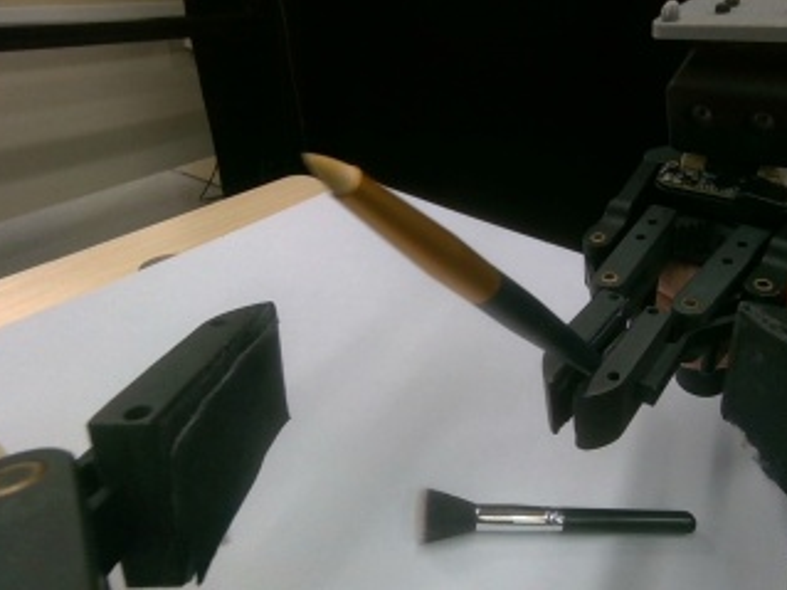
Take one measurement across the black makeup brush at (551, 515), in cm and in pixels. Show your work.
Actual span ≈ 14.3 cm
Opposite edges: (423, 515), (692, 515)
Apparent span = 692 - 423 = 269 px
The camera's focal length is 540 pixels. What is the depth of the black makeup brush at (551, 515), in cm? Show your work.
Distance = focal length · actual span / apparent span = 540 · 14.3 / 269 = 28.7 cm
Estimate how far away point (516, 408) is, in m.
0.354
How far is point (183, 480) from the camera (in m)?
0.067
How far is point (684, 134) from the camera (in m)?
0.190
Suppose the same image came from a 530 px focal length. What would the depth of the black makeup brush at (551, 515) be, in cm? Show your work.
Distance = focal length · actual span / apparent span = 530 · 14.3 / 269 = 28.2 cm
